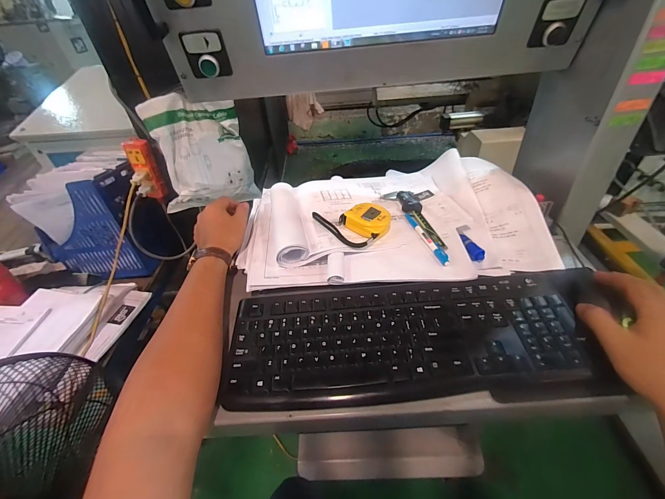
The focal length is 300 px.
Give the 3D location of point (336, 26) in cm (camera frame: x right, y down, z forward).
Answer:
(0.5, -31.8, 42.3)

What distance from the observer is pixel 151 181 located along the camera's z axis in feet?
2.68

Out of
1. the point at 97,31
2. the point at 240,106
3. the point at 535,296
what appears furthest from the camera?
the point at 240,106

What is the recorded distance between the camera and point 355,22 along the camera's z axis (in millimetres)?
421

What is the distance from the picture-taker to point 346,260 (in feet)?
1.52

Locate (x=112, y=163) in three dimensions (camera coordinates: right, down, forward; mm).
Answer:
(-679, -265, 914)

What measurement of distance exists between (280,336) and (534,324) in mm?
318

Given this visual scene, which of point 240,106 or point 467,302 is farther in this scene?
point 240,106

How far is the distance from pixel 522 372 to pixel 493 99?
7.359 feet

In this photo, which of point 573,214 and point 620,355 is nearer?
point 620,355

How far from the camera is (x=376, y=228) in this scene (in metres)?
0.48

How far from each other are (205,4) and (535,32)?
18.47 inches

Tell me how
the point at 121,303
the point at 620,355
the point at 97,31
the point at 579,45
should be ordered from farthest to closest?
the point at 121,303 → the point at 97,31 → the point at 579,45 → the point at 620,355

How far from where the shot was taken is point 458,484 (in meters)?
1.10

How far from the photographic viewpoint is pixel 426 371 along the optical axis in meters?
0.34

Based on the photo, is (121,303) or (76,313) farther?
(121,303)

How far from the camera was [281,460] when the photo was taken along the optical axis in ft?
4.00

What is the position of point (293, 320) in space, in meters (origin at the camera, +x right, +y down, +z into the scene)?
(-0.053, 0.097, 0.401)

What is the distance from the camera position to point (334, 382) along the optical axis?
34.5cm

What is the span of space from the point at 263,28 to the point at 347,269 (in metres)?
0.37

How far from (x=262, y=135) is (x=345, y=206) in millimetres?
2100

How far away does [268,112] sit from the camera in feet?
7.85

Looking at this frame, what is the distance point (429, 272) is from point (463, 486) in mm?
1126
